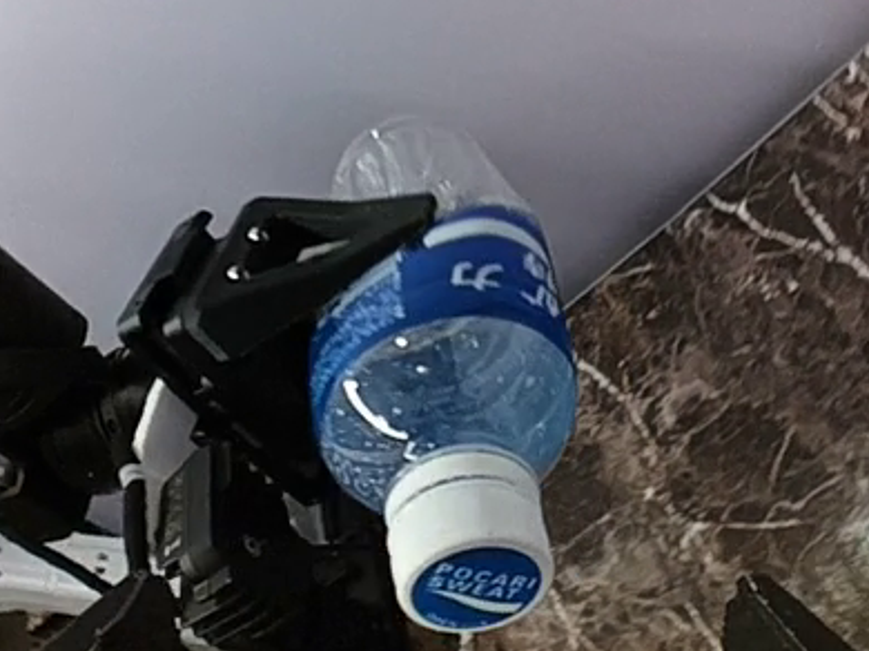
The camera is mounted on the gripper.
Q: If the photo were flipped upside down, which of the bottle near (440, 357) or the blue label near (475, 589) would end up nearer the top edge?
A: the blue label
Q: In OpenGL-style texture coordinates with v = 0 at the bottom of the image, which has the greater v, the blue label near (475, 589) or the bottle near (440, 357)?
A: the bottle
